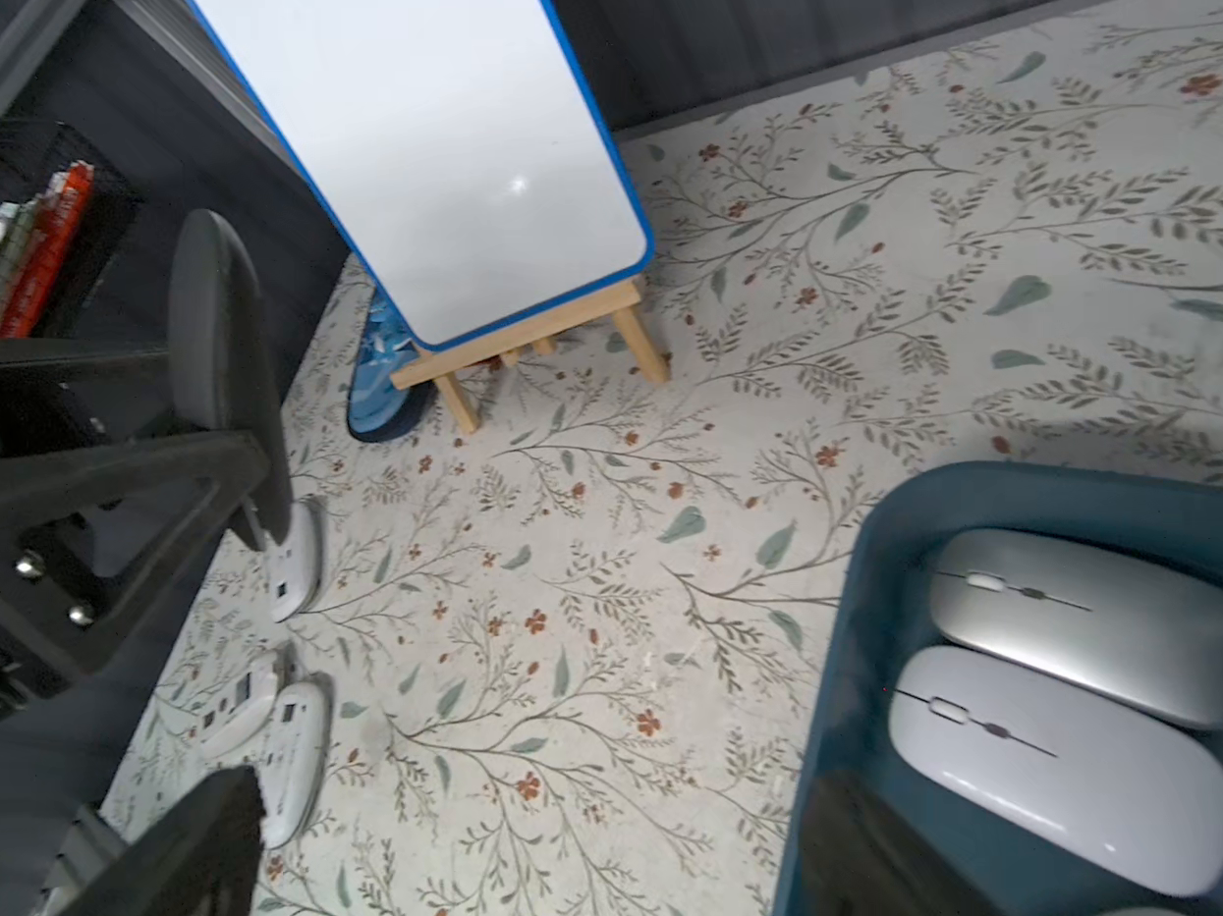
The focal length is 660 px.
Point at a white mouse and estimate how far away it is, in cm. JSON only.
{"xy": [1053, 756], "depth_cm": 26.2}
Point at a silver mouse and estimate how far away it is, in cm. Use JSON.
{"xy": [1099, 618], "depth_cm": 27.2}
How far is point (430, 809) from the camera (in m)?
0.450
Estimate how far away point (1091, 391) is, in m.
0.333
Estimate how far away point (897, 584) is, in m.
0.324
